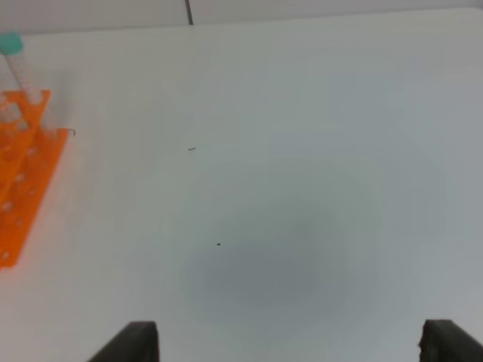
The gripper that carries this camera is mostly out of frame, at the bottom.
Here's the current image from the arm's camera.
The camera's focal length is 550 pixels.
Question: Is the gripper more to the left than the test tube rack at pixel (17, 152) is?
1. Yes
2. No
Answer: 2

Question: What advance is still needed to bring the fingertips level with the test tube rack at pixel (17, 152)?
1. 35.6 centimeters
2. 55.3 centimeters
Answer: 1

